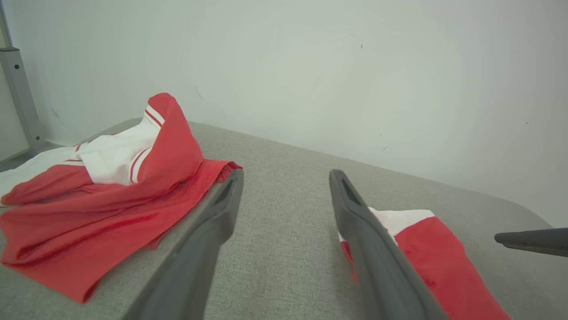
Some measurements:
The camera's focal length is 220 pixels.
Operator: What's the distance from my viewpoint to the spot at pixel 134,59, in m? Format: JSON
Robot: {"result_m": 0.557}
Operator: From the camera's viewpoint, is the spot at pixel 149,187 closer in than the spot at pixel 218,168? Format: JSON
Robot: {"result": true}
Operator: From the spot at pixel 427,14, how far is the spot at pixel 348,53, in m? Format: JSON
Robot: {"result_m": 0.194}
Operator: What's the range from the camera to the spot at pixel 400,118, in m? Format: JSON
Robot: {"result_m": 0.598}
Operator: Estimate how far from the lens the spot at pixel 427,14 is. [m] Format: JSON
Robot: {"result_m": 0.484}
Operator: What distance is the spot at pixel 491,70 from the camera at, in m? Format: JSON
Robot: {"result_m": 0.527}
